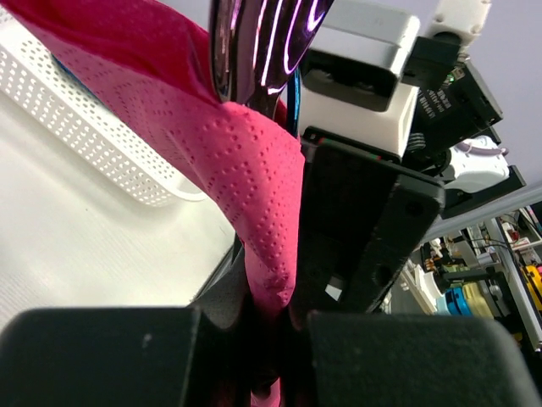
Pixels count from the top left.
What's the distance from my viewpoint to pixel <107, 306>?
The z-distance from the camera to pixel <107, 306> is 3.4 cm.
Distance from pixel <174, 127> to pixel <276, 272>?
Going straight from pixel <276, 272> to pixel <174, 127> covers 3.9 cm.
Estimate the distance from the camera to the napkin roll seen at <262, 212>.
Relative to the camera, the napkin roll seen at <262, 212> sits at a depth of 6.8 cm.
Find the depth of pixel <82, 50>.
The camera's distance to pixel <82, 50> comes out to 5.7 cm.
How far is pixel <276, 272> from where the picture was taken?
The range from the camera to pixel <276, 272> is 7.7 cm.
Range to pixel <232, 151>?
Seen from the camera, pixel <232, 151> lies at a depth of 6.1 cm.
Find the distance between pixel <350, 169> and the camera.
The estimated depth of pixel <350, 169> from the camera is 15.0 cm.
What distance separates pixel <107, 306> from the napkin roll seen at <262, 212>?
Pixel <107, 306> and the napkin roll seen at <262, 212> are 3.8 cm apart.
